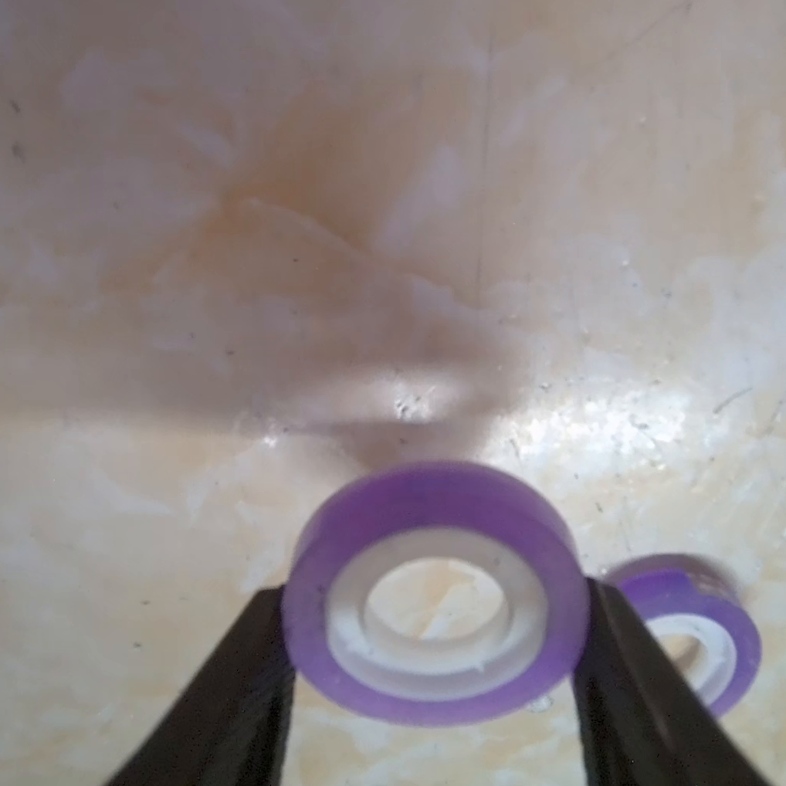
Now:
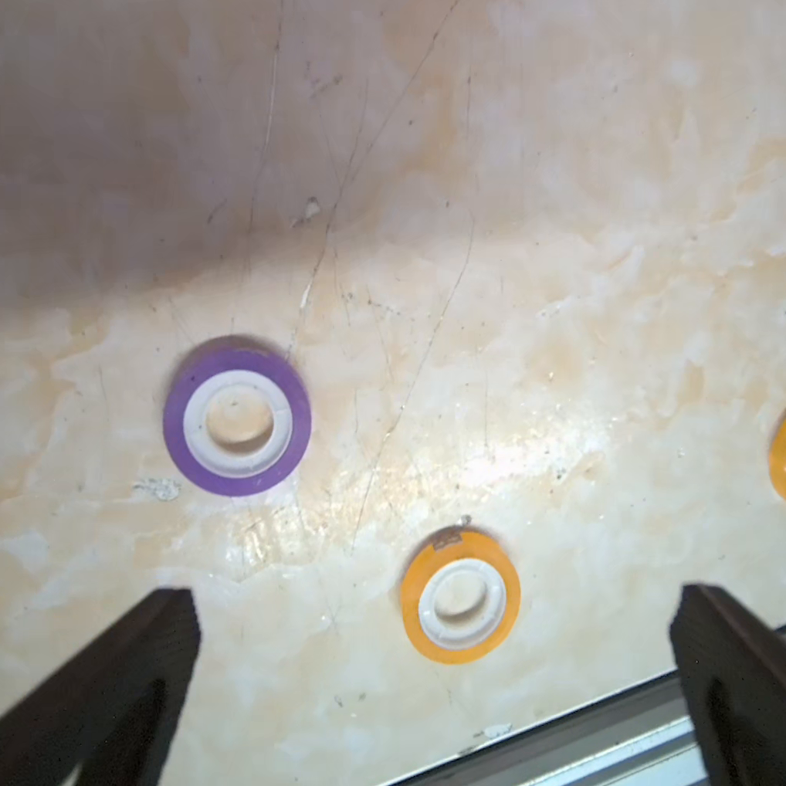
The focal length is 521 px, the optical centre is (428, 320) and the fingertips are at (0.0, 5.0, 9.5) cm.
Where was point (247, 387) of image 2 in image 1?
[685, 625]
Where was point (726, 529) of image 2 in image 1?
out of view
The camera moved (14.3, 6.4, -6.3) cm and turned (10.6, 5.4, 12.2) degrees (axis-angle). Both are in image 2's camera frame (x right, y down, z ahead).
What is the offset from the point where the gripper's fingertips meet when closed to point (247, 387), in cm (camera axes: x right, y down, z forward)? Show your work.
In image 1: (685, 625)
Lens distortion: small
With the camera's turn undone = (685, 625) rotated by (-10.6, -5.4, -12.2) degrees = (726, 686)
Shift in x = 726 - 247 = 479 px
Pixels from centre = 726 - 428 = 298 px
Depth = (focal length * move right - pixels from centre * move ahead) / shift = (521 * 14.3 - 298 * (-6.3)) / 479 = (7450.3 - (-1877.4)) / 479 = 9327.7 / 479 = 19.5 cm
Right of the camera = (x - centre x) * depth / focal length = (247 - 428) * 19.5 / 521 = -6.8 cm
Down from the camera = (y - centre y) * depth / focal length = (387 - 320) * 19.5 / 521 = 2.5 cm
Offset = (right, down, depth) - fingertips = (-6.8, 2.5, 19.5) - (0.0, 5.0, 9.5) = (-6.8, -2.5, 10.0) cm
If I closed now, would that point be between the fingertips? no
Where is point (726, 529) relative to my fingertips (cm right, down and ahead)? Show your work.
In image 1: out of view, so can't triangulate
Estimated depth ~ 25.6 cm
Right of the camera ~ 14.7 cm
Down from the camera ~ 9.6 cm
Offset = (right, down, depth) - fingertips = (14.7, 9.6, 25.6) - (0.0, 5.0, 9.5) = (14.7, 4.6, 16.1) cm
If I closed now, would that point be between the fingertips? no
